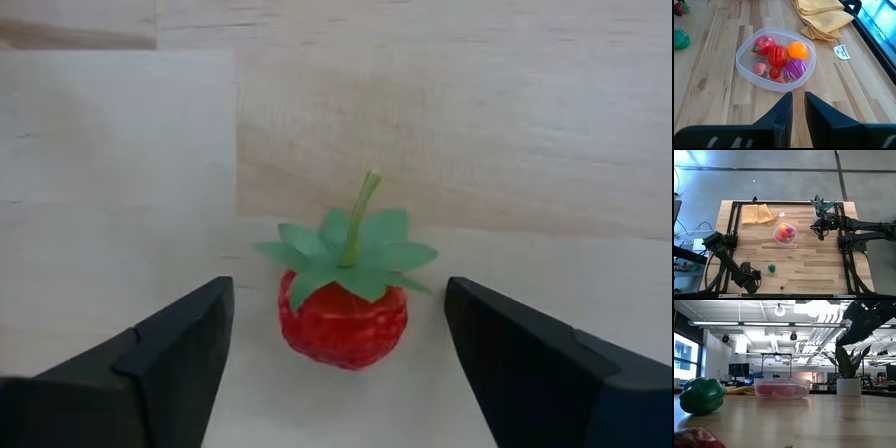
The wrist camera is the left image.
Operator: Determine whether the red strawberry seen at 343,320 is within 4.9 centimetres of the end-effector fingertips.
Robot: Yes.
